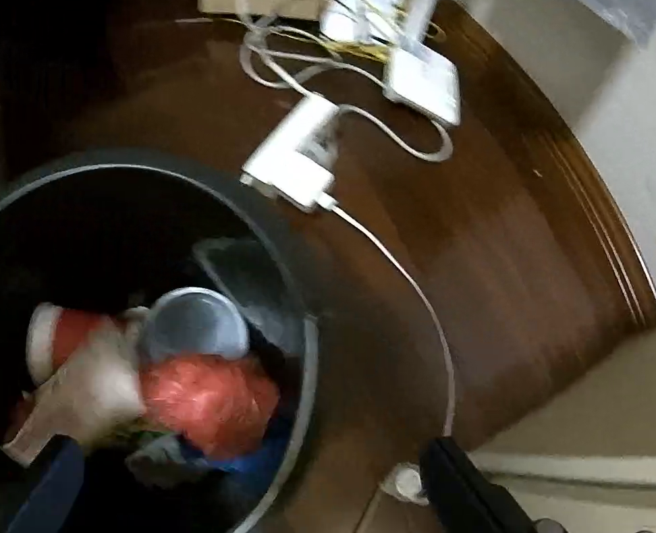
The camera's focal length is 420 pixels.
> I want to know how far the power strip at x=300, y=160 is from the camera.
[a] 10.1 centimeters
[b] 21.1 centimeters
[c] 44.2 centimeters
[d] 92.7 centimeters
c
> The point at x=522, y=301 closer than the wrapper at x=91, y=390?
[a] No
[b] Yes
a
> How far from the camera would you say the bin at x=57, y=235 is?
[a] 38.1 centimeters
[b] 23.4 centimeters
b
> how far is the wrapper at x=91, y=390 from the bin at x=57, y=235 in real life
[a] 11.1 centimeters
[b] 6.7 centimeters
a
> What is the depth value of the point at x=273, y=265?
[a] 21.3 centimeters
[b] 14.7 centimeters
a
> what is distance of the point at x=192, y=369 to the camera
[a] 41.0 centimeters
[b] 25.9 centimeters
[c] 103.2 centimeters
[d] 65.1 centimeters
b
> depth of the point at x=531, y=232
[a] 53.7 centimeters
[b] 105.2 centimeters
a
